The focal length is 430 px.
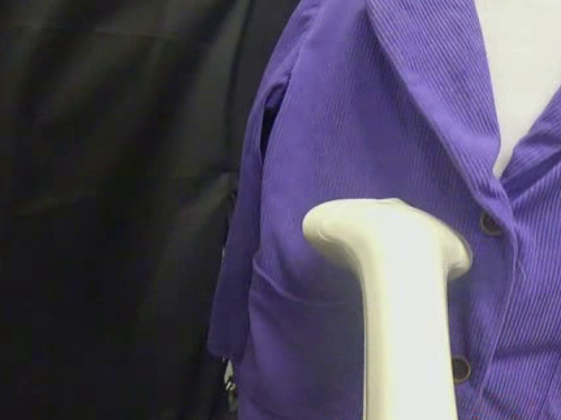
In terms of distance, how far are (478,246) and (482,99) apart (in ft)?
0.421

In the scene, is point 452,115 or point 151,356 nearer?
point 452,115

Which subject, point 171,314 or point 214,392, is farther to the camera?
point 214,392

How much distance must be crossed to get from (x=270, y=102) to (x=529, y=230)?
24.3cm

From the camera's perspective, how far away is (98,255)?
3.078 ft

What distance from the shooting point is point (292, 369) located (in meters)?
0.349

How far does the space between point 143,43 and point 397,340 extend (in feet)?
3.303

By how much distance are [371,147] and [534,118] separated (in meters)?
0.128

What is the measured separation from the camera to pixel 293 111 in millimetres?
345

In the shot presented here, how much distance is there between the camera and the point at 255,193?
38.0 cm

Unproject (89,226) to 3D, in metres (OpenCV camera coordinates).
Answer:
(-0.443, 0.026, 0.906)

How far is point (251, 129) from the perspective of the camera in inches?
14.65

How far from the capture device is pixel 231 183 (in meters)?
1.220

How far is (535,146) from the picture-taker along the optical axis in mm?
264

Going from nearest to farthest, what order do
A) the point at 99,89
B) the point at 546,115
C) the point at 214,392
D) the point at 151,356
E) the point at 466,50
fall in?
the point at 546,115
the point at 466,50
the point at 99,89
the point at 151,356
the point at 214,392

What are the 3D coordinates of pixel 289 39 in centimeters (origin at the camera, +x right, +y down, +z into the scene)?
(-0.3, -17.8, 36.6)

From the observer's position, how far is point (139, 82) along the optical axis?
933mm

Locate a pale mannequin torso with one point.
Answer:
(531, 42)
